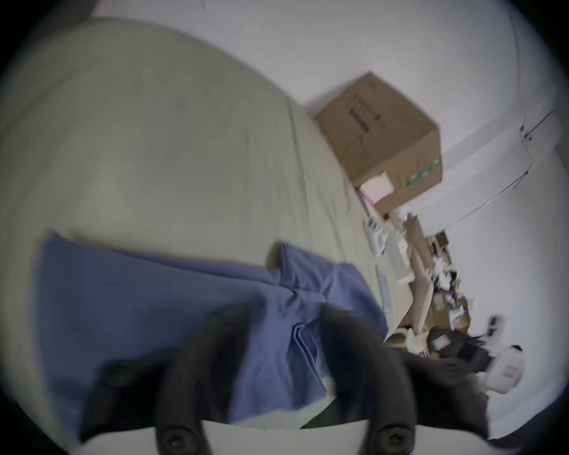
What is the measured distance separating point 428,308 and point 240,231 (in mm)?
1187

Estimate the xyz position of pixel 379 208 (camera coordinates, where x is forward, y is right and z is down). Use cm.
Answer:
(100.1, 57.7, -11.7)

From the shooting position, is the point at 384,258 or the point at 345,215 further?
the point at 384,258

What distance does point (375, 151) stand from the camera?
27.95 inches

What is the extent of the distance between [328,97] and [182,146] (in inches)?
43.61

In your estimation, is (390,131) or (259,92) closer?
(259,92)

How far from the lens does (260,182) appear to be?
27.4 cm

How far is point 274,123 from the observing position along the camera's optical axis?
1.524 feet

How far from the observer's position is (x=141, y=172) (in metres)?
0.139

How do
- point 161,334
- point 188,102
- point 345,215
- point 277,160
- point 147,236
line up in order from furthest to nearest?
point 345,215
point 277,160
point 188,102
point 147,236
point 161,334

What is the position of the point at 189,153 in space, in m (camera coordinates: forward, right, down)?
(0.196, -0.120, -0.094)

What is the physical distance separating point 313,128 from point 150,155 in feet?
2.905

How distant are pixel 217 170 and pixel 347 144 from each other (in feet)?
2.676

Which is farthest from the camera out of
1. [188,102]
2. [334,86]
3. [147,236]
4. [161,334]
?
[334,86]

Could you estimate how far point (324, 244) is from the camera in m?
0.327

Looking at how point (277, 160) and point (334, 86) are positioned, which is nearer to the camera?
point (277, 160)

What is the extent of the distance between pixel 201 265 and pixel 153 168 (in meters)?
0.116

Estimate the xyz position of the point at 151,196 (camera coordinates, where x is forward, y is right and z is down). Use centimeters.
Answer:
(14.0, -12.6, -3.0)

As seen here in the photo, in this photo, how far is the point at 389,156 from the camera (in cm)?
66.1

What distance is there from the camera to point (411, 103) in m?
0.581

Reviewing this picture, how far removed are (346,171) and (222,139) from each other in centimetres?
69.2

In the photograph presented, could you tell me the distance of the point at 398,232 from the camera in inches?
30.73

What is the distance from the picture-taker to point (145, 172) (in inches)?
5.60
